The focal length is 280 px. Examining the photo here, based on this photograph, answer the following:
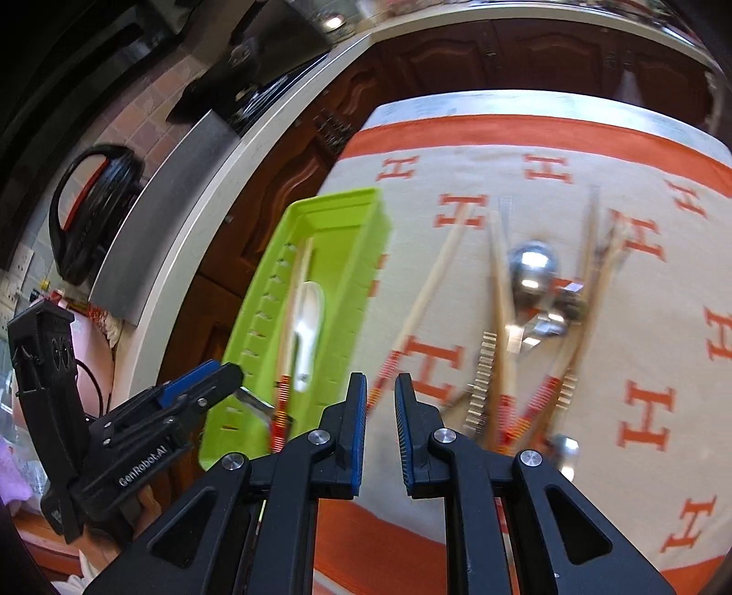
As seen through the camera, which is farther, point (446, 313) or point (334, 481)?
point (446, 313)

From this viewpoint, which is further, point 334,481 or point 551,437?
point 551,437

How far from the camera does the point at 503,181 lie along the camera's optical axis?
0.777 ft

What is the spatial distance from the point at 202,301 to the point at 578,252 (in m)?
0.456

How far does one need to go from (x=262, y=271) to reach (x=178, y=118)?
1.986 ft

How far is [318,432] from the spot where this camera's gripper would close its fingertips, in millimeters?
52

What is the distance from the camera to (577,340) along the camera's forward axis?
0.153 m

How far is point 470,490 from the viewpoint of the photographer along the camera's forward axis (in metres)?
0.055

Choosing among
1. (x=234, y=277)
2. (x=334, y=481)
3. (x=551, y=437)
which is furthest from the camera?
(x=234, y=277)

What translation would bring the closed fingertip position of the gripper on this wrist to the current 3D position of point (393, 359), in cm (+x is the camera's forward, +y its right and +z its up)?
(8.9, 1.0, 0.1)

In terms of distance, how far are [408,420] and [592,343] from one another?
0.511 ft

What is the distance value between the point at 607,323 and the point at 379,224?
20.9cm

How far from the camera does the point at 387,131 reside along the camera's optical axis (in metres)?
0.355

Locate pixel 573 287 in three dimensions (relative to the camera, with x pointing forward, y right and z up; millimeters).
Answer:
(174, 146, 20)

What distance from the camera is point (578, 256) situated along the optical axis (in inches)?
7.09

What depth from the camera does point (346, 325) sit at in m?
0.221

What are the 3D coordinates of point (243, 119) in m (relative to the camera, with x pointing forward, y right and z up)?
(0.425, -0.280, 0.404)

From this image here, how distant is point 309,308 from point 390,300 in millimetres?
78

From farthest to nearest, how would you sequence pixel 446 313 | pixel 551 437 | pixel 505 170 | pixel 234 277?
pixel 234 277 > pixel 505 170 > pixel 446 313 > pixel 551 437

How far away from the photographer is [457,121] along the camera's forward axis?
303mm

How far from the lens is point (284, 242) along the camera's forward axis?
11.38 inches

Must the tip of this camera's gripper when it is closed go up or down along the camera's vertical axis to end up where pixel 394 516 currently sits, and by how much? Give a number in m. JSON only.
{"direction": "down", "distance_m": 0.112}

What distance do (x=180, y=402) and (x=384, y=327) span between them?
0.541ft

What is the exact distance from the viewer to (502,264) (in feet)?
0.680

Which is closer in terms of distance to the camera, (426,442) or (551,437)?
(426,442)

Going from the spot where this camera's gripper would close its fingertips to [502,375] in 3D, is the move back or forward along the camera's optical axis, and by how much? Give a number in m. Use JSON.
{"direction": "forward", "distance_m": 0.036}

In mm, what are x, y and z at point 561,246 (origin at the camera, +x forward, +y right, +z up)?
(190, 149, 56)
